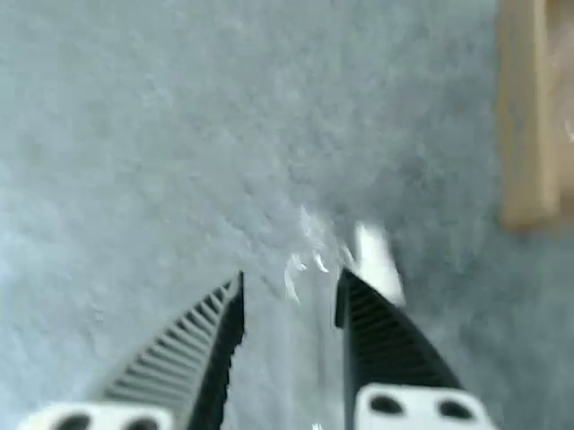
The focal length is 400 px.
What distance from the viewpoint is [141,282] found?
0.805 ft

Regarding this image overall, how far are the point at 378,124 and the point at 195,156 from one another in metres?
0.11

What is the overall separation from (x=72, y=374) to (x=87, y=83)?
188 millimetres

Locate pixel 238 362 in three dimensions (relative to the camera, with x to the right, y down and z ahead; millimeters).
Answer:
(-28, 80, 227)

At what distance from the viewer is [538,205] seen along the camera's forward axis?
178 mm

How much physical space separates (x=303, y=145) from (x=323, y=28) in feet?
0.24

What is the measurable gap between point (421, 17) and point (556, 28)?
0.07 m

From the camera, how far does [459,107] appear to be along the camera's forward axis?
0.22 metres

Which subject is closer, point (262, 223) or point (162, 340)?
point (162, 340)

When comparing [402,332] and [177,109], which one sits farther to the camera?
[177,109]

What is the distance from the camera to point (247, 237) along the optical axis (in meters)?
0.24

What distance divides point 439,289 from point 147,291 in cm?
16.7

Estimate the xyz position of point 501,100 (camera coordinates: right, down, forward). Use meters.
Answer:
(0.113, -0.062, 0.214)

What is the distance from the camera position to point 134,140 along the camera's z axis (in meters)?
0.26

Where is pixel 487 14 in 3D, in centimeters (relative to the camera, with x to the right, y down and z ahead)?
(11.2, -11.5, 22.7)

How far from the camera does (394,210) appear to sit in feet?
0.72

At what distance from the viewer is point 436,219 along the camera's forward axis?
21.6 centimetres

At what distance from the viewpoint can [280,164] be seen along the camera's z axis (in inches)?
9.54

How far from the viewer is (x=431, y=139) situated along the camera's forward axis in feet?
0.73

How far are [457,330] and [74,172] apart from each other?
24.9 centimetres

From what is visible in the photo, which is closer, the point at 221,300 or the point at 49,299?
the point at 221,300
